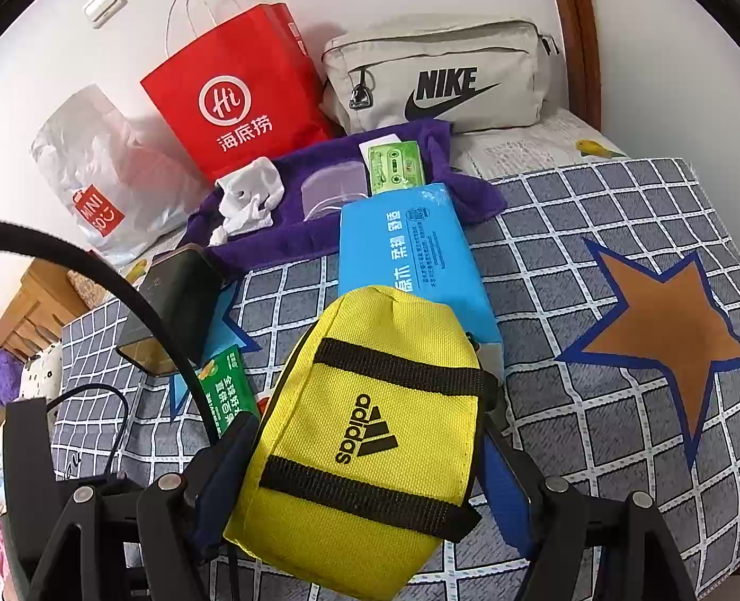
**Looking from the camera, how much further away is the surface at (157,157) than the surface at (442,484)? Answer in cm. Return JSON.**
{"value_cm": 34.8}

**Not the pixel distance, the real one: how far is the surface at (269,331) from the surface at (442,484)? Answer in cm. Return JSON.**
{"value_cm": 22.1}

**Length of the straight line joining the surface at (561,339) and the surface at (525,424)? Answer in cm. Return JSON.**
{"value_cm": 6.9}

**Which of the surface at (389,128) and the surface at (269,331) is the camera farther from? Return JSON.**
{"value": "surface at (389,128)"}

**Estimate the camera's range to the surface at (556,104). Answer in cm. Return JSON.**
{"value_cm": 43.7}

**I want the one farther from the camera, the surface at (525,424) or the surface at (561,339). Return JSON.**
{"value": "surface at (561,339)"}

